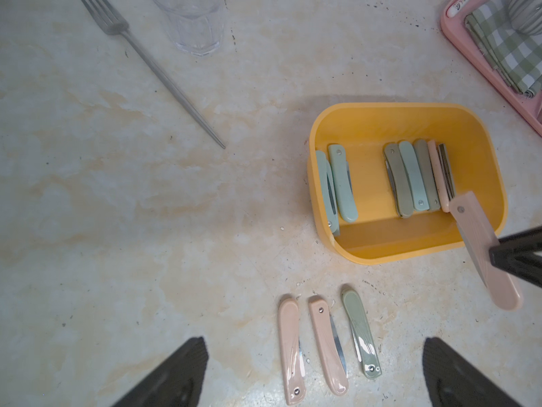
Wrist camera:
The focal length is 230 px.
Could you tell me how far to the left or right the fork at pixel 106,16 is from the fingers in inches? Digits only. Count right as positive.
-8.9
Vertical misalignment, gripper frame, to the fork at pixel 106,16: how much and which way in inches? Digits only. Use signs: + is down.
-6.1
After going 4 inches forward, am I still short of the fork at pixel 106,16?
Yes.
